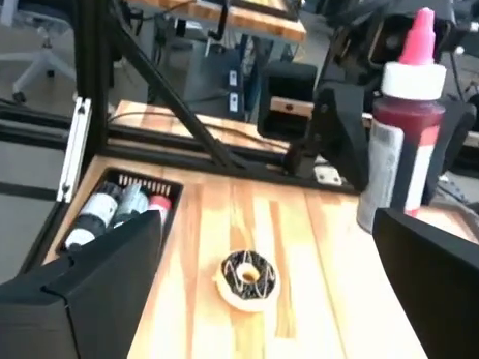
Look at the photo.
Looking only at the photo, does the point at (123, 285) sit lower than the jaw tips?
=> Yes
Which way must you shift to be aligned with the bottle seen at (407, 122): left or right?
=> Right
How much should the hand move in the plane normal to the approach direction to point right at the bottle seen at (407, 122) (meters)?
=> Right by 0.068 m and up by 0.021 m
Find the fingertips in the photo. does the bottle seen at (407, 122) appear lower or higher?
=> Higher
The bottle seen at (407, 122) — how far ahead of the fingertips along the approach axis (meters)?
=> 0.066 m
